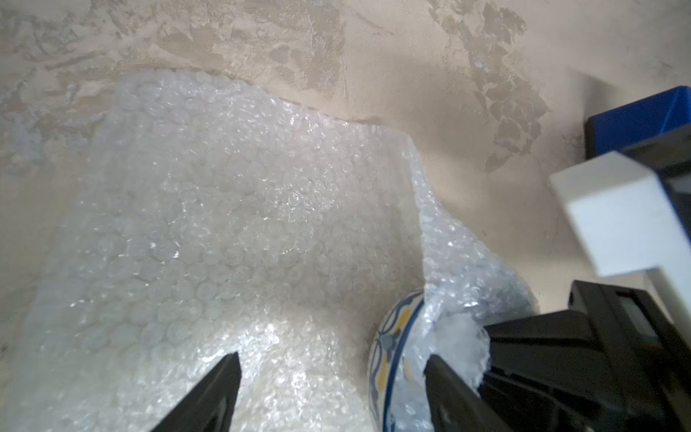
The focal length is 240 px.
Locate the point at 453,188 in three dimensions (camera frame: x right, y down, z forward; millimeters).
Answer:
(83, -20, 190)

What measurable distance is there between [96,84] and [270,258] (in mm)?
124

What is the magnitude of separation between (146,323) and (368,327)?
12.3cm

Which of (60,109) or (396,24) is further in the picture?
(396,24)

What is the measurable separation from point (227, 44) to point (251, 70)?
19mm

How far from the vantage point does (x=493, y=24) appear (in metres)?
0.22

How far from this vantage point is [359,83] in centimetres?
16.9

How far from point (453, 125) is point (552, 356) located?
15.1cm

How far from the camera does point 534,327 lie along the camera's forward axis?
12.3cm

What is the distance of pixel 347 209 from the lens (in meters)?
0.16

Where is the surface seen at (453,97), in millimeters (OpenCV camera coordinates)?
(87, -90, 197)

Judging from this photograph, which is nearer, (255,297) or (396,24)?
(255,297)

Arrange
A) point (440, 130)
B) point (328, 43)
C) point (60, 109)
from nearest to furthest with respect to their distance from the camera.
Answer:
point (60, 109)
point (328, 43)
point (440, 130)

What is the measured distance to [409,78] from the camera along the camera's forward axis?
0.603ft

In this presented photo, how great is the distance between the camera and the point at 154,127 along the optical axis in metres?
0.13

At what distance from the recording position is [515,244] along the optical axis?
0.21m

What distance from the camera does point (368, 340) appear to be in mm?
160
